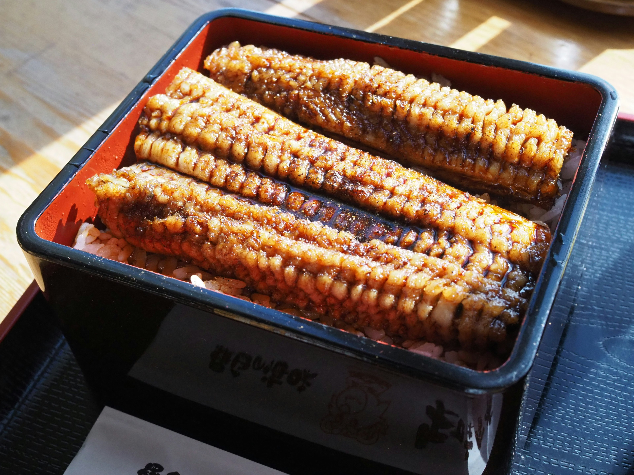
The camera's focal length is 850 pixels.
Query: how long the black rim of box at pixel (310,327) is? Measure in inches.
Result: 6.6 in, roughly.
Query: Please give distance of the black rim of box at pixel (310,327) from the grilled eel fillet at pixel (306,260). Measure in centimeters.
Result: Roughly 3.3 cm in a straight line.
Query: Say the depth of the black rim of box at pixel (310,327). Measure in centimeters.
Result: Depth: 24.8 cm.
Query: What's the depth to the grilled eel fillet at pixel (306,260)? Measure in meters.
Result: The depth is 0.275 m.
